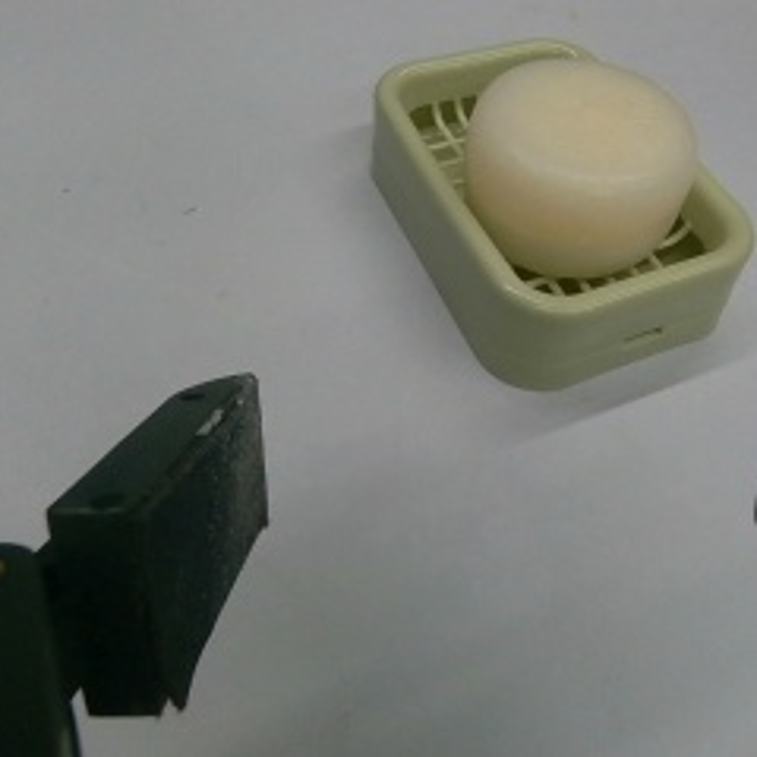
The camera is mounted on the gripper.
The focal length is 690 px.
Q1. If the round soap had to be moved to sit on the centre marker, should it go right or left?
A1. left

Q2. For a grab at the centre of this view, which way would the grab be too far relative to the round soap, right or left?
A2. left

